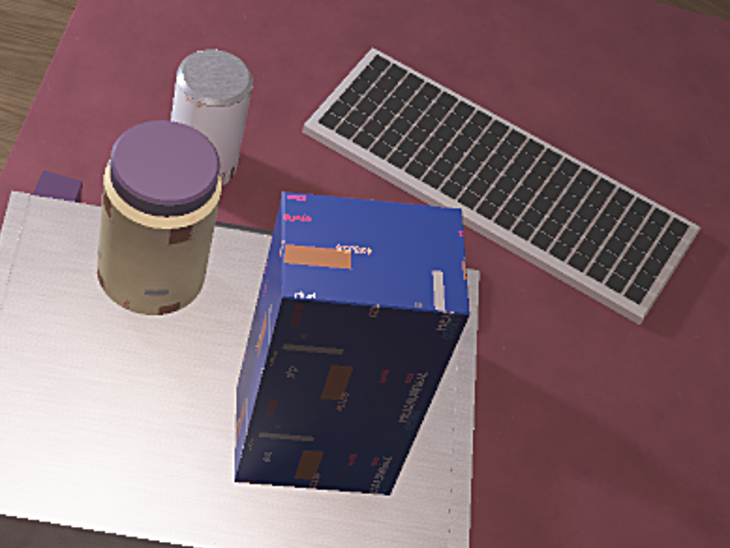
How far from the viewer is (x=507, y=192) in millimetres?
1456

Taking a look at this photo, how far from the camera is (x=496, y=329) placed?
1.381 metres

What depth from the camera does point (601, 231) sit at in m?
1.448

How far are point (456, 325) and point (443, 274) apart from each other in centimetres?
2.6

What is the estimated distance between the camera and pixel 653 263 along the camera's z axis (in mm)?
1437

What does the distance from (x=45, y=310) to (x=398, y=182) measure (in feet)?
1.886

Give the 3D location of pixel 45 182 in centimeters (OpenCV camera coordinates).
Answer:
(-27.9, -8.0, 133.6)

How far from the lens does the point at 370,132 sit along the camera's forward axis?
1.468 metres

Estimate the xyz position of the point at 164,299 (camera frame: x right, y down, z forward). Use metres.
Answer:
(-0.121, 0.015, 0.927)

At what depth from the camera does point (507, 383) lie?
134.9cm

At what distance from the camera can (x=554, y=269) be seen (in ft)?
4.660

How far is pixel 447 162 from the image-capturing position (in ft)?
4.802

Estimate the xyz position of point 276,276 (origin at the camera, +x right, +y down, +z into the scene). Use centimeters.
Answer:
(-4.4, 0.1, 77.0)

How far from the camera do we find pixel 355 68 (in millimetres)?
1518
